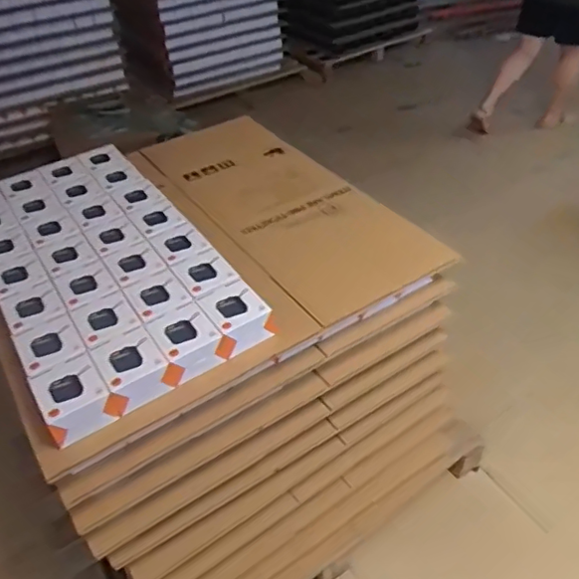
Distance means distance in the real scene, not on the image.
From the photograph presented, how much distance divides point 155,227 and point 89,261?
0.15 meters

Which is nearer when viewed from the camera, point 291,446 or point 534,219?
point 291,446

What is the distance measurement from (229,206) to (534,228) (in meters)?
1.39

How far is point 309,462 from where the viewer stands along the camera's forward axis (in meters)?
1.19

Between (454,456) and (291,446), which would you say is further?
(454,456)

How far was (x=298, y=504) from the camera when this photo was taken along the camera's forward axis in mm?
1220

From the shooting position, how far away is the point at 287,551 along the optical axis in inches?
49.05

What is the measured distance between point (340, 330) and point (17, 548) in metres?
1.15

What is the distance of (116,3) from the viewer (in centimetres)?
256.2

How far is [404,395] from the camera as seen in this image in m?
1.27

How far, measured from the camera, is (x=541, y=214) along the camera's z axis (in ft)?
7.49

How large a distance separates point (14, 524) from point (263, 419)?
0.99 metres

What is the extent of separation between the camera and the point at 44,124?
2.65 meters

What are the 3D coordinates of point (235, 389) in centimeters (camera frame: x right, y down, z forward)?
(-9.3, 17.1, 97.1)

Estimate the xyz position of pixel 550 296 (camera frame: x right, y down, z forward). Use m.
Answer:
(0.893, 0.026, 1.945)

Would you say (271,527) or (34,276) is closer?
(34,276)

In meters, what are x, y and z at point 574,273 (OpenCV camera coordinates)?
(1.019, -0.059, 2.034)

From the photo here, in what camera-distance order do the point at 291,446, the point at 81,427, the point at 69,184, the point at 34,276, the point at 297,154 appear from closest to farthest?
the point at 81,427, the point at 34,276, the point at 291,446, the point at 69,184, the point at 297,154

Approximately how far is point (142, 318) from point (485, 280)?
1.35 m

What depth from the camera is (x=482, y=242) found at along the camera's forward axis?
208.2 centimetres

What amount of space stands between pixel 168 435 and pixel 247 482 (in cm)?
24.2

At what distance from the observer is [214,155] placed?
139.6 cm

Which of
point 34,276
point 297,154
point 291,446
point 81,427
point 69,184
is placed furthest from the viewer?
point 297,154
